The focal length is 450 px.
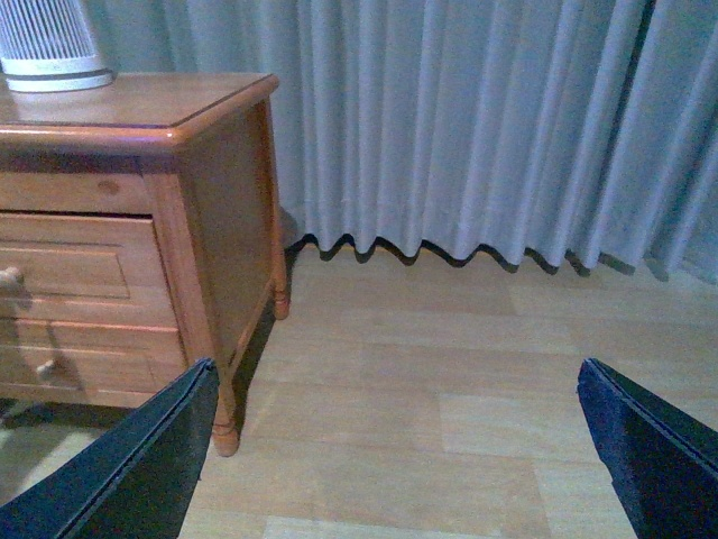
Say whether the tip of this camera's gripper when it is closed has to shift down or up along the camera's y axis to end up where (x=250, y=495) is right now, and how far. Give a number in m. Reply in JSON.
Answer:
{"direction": "down", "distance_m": 0.298}

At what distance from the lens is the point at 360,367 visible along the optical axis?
87.5cm

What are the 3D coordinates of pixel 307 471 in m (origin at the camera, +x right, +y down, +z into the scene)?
(-0.078, 0.298, 0.677)

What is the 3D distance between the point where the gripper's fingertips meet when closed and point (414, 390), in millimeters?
752

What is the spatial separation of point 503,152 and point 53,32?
2.855 feet

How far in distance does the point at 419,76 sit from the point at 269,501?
0.834 metres

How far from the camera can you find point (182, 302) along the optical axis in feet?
1.756

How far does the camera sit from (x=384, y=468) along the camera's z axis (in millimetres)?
680

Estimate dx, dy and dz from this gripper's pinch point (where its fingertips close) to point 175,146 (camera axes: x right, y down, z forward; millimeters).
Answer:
(-187, -147, 332)

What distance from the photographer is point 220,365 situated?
0.588m

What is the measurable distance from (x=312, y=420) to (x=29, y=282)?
0.458m

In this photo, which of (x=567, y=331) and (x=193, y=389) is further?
(x=567, y=331)

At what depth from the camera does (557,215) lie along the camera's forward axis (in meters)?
1.101

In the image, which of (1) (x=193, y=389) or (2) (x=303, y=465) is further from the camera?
(2) (x=303, y=465)

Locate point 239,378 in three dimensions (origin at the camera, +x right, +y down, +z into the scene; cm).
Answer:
(-22.5, 19.5, 83.8)

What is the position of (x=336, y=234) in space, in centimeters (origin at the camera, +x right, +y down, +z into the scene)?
(-6.2, -10.8, 118.9)

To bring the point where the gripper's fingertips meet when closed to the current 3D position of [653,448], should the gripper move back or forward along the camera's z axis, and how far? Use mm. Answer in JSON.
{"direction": "back", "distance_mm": 22}

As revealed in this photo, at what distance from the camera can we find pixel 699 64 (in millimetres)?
899

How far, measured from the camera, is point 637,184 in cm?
106.9

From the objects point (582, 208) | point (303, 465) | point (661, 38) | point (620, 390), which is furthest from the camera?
point (582, 208)

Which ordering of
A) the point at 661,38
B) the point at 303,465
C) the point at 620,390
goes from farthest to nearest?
the point at 661,38 > the point at 303,465 > the point at 620,390

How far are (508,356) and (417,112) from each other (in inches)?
21.51

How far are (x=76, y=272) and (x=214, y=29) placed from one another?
616 millimetres

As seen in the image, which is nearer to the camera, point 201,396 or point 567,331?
point 201,396

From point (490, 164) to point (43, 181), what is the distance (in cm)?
88.9

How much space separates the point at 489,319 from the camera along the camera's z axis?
1008 millimetres

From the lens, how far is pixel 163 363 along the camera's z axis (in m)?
0.584
